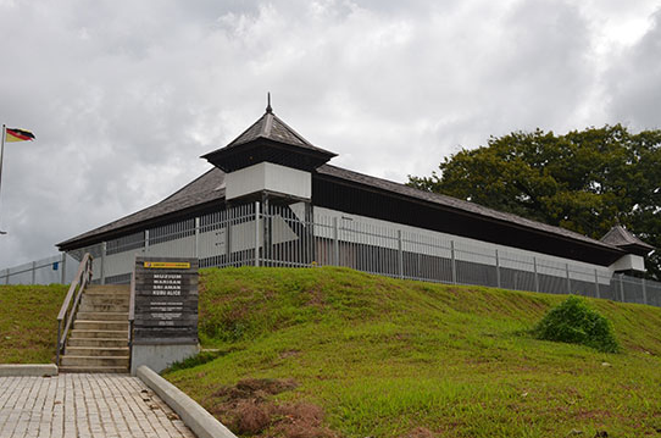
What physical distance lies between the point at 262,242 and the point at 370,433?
47.4 feet

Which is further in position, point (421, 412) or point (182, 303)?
point (182, 303)

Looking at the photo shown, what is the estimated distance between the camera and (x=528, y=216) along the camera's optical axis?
163ft

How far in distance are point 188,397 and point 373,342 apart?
14.4 ft

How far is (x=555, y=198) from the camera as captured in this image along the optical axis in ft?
163

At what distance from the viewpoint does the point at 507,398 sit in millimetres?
7581

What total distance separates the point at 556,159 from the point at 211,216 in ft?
121

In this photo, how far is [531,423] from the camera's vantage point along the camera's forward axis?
21.5 ft

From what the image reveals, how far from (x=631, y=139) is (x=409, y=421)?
5174cm

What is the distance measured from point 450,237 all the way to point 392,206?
3675mm

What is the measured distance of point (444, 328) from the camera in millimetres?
14582

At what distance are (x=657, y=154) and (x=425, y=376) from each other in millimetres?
47514

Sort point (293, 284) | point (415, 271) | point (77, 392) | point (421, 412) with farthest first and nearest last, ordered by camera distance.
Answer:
point (415, 271)
point (293, 284)
point (77, 392)
point (421, 412)

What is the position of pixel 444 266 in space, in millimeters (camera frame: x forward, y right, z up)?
(25423, 4069, -1699)

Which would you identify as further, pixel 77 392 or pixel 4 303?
pixel 4 303

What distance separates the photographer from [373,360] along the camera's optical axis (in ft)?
38.2

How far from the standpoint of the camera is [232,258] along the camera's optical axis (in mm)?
21383

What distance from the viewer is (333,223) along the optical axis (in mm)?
22115

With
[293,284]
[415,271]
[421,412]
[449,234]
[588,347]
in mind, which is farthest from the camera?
[449,234]

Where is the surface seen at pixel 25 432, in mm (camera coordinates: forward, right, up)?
(7711, -3348, -2339)

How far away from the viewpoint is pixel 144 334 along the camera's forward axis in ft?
45.7

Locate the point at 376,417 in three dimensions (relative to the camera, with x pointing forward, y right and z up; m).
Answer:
(7.22, 0.46, -2.02)

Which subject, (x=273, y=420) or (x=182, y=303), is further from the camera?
(x=182, y=303)
